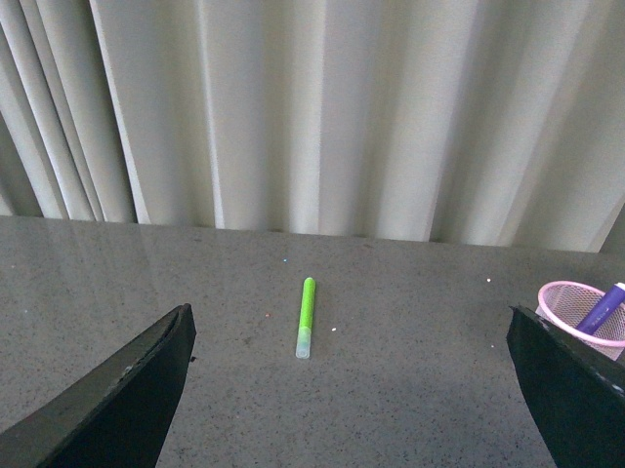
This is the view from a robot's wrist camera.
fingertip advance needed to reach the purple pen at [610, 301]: 9.5 inches.
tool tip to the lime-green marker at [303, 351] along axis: 9.5 inches.
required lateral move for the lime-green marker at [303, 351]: Left.
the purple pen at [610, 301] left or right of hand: Right.
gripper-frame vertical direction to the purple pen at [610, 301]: Down.
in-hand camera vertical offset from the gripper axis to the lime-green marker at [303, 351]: 10.3 inches down.
